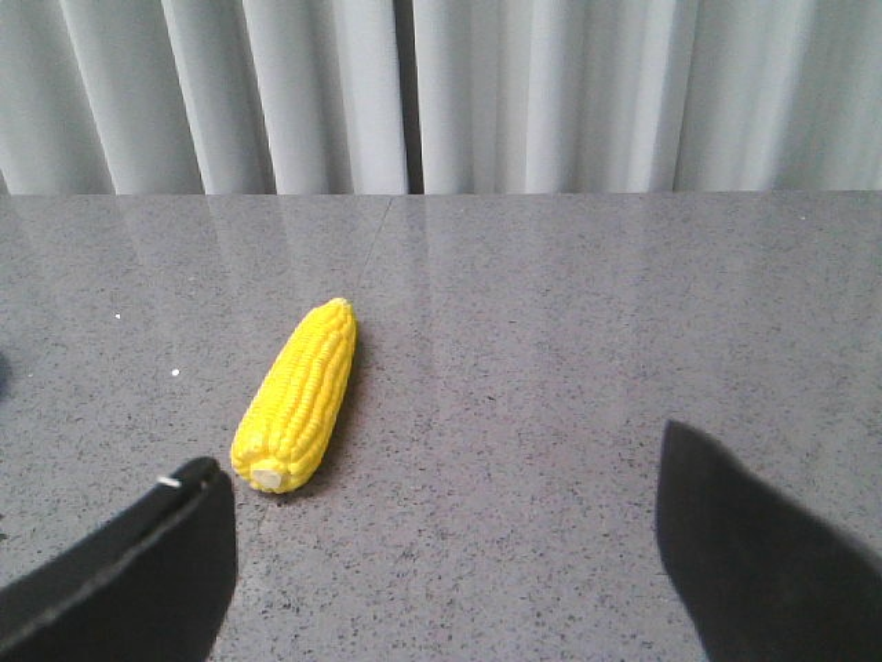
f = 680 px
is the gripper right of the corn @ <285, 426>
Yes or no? Yes
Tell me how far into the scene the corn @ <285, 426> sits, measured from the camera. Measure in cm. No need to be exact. 38 cm
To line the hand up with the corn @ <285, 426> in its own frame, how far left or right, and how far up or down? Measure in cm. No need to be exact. Left by 9 cm / down by 12 cm
